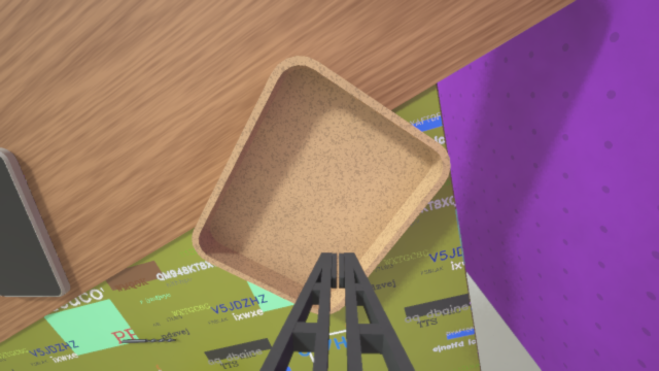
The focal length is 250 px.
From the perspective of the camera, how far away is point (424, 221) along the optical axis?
0.220 metres

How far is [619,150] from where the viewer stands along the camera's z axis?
0.662ft

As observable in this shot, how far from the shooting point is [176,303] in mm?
253

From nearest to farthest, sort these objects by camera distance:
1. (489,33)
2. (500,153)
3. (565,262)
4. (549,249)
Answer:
(489,33), (565,262), (549,249), (500,153)

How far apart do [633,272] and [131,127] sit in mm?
430

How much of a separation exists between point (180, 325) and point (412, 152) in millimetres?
284

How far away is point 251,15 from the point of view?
16.9cm

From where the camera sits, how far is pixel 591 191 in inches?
9.29

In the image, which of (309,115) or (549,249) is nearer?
(309,115)

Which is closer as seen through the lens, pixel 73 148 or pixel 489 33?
pixel 489 33

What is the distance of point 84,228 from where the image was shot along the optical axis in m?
0.224

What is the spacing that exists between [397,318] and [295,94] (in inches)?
9.16

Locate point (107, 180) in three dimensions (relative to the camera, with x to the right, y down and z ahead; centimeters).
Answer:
(-18.2, -0.4, 20.9)

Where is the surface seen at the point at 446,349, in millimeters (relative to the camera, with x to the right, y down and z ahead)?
(124, 174, 269)

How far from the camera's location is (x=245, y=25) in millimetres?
171

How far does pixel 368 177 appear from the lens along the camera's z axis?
0.202 metres

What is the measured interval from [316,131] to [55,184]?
0.222 metres
